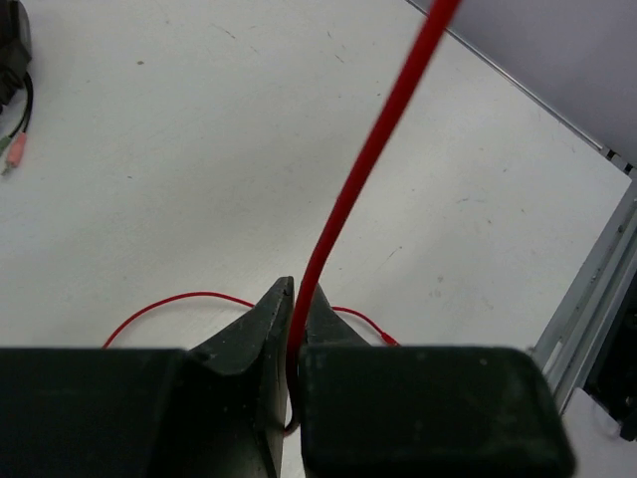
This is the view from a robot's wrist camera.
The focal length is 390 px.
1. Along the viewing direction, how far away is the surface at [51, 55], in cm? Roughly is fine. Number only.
39
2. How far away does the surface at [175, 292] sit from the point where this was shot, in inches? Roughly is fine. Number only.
12
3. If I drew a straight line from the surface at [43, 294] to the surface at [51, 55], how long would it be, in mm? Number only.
252
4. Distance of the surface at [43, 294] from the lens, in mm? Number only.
290
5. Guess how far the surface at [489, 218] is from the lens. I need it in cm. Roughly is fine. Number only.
42
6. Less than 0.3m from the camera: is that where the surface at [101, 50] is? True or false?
False.
